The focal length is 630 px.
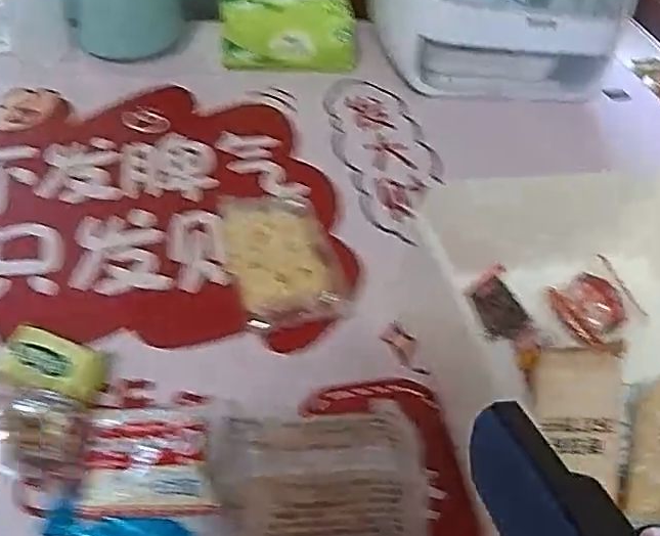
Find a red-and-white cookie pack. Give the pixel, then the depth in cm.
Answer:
(143, 454), 30.3 cm

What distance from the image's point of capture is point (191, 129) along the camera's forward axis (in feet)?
1.729

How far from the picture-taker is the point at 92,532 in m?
0.279

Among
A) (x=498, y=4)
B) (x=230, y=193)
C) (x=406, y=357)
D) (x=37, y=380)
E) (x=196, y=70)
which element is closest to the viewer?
(x=37, y=380)

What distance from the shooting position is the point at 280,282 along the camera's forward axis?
1.297 ft

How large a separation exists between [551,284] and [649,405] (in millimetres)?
127

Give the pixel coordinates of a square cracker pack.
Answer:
(281, 265)

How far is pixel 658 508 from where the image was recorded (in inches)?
11.57

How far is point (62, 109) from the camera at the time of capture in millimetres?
527

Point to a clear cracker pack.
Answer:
(322,475)

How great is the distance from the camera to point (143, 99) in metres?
0.549

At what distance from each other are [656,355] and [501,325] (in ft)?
0.454

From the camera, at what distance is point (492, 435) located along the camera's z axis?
0.109 meters

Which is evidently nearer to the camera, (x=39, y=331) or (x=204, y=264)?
(x=39, y=331)

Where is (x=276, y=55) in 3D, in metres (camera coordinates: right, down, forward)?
(-0.048, -0.206, 0.588)

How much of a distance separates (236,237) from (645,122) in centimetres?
51.0

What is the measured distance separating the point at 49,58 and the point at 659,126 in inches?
26.78

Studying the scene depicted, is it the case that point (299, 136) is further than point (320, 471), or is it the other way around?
point (299, 136)

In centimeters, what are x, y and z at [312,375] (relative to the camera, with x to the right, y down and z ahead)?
(-1.0, 6.6, 38.3)

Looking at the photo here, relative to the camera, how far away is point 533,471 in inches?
3.70

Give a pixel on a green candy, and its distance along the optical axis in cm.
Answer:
(46, 362), 33.9 cm
